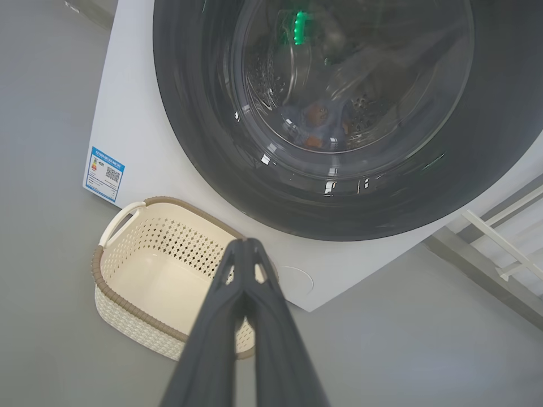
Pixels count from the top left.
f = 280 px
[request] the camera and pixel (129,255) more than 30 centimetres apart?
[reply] Yes
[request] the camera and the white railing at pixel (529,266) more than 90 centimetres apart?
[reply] Yes
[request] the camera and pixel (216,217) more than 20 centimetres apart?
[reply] Yes
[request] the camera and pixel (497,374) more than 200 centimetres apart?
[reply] No
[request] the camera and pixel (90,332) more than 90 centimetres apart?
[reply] No
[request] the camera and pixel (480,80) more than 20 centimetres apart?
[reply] Yes
